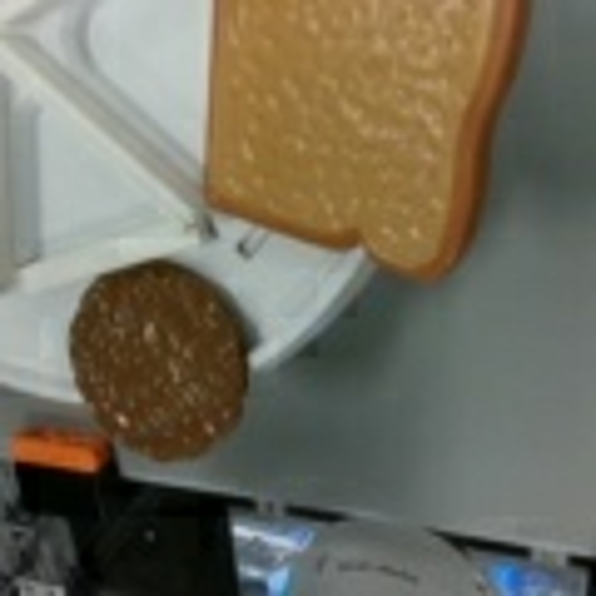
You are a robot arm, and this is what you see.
- camera-to-bread slice at (360,116) distance: 19.2 cm
- viewer distance to the surface at (315,459): 38.2 cm
- which nearer the surface at (245,469) or the surface at (136,151): the surface at (136,151)
